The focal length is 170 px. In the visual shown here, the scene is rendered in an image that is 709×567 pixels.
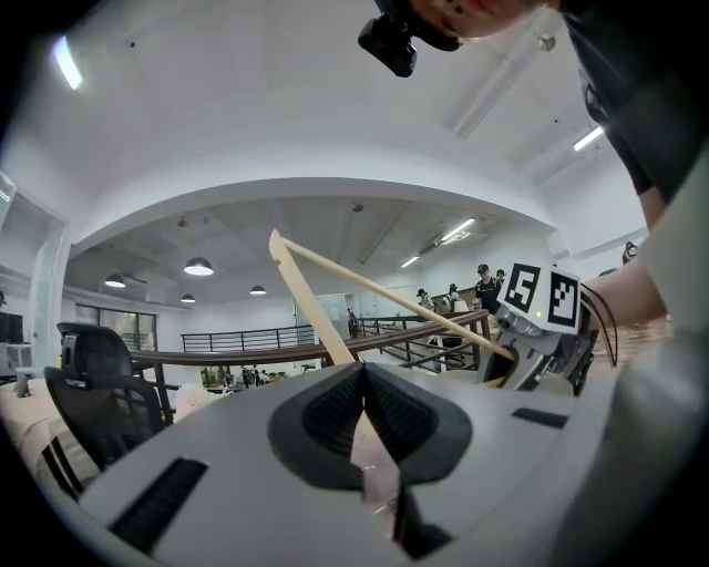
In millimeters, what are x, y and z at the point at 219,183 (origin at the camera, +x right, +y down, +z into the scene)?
(-1042, -754, 948)

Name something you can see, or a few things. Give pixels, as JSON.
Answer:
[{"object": "hanger", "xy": [320, 316]}]

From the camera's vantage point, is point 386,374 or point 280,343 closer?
point 386,374

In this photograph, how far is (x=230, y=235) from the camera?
3.239 m

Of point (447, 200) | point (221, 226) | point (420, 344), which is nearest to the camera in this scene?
point (447, 200)

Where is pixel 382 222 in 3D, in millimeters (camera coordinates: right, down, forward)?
(599, -1418, 3770)

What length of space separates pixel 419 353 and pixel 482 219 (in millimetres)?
3848

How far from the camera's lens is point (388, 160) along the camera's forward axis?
1.341 metres

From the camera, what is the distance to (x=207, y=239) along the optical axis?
3076mm

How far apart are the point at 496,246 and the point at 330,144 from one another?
195.41 inches

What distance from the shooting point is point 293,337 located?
16.796ft

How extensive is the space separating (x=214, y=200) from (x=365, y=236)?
354.6 cm

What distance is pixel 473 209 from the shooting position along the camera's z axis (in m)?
1.723

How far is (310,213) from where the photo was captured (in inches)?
124.44

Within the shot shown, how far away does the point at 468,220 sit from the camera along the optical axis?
3.697 m

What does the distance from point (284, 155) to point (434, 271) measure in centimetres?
559.3

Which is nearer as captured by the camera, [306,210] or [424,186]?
[424,186]

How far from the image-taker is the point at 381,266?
221.03 inches
